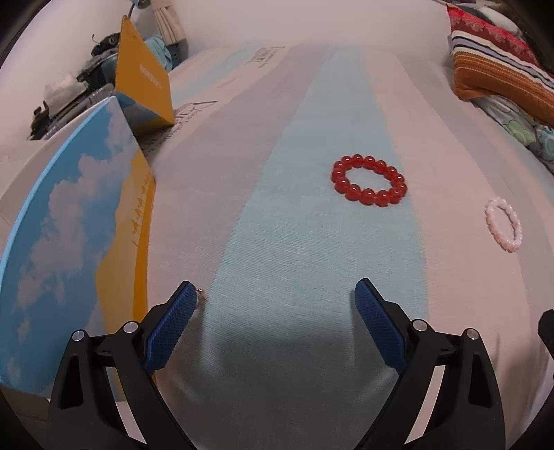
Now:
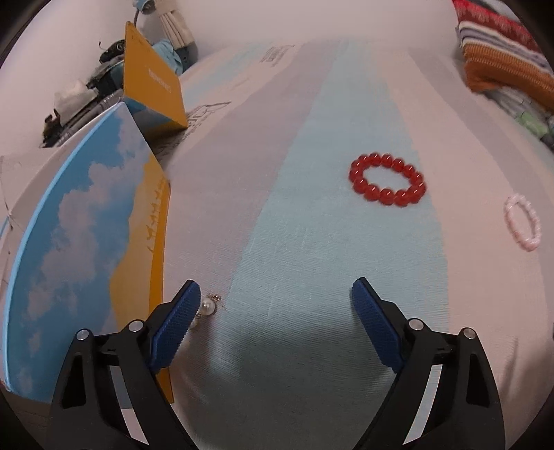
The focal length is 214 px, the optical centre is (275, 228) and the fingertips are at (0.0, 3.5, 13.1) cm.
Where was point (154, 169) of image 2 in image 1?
[141, 165]
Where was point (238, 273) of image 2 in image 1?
[221, 266]
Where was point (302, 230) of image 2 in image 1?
[284, 226]
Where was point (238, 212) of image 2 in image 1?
[222, 208]
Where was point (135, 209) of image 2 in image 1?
[122, 203]
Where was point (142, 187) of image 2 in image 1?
[129, 182]
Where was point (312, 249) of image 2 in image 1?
[293, 244]
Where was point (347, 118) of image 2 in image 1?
[332, 120]
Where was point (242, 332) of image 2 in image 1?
[226, 325]
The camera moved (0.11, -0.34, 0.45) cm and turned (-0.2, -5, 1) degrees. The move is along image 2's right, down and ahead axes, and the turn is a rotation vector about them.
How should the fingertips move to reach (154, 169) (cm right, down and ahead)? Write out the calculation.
Same point in image 1: (141, 165)
Lens distortion: too large to triangulate
Depth ≈ 19.3 cm
Right of the camera ≈ -12.7 cm
Down from the camera ≈ -6.1 cm
Offset = (right, down, depth) − fingertips = (-12.7, -6.1, 19.3) − (0.0, 3.5, 13.1) = (-12.7, -9.6, 6.2) cm
If I closed now, would that point be between the fingertips? no
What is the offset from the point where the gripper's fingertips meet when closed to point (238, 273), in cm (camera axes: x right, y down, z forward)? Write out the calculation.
Same point in image 1: (221, 266)
Lens distortion: small
Corrected for the turn = (221, 266) rotated by (0.2, 5, -1) degrees = (241, 265)
Shift in y = 265 − 273 = -8 px, too small to triangulate
Depth ≈ 14.8 cm
Right of the camera = (x − centre x) × depth / focal length = (238 − 275) × 14.8 / 214 = -2.6 cm
Down from the camera = (y − centre y) × depth / focal length = (273 − 228) × 14.8 / 214 = 3.1 cm
Offset = (right, down, depth) − fingertips = (-2.6, 3.1, 14.8) − (0.0, 3.5, 13.1) = (-2.6, -0.4, 1.7) cm
If I closed now, would that point be between the fingertips? no
